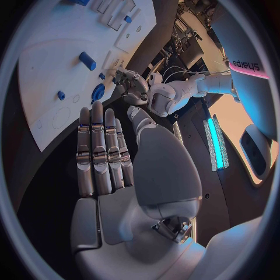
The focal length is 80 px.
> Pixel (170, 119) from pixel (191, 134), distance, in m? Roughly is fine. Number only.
1.31
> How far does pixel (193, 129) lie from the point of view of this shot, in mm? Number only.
1843
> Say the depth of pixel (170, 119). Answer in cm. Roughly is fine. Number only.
306
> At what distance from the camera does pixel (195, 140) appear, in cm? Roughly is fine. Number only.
169
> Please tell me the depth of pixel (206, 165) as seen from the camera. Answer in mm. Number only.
1220
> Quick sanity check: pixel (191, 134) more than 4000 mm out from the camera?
no
